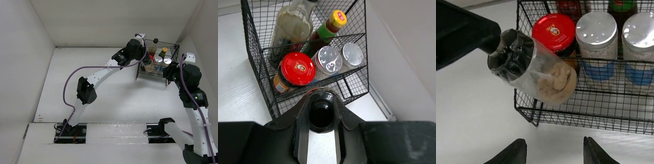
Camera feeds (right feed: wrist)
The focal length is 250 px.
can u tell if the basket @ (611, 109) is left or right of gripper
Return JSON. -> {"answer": "right"}
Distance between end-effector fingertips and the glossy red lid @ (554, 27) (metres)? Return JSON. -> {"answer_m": 0.261}
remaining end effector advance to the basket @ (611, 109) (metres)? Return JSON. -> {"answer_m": 0.231}
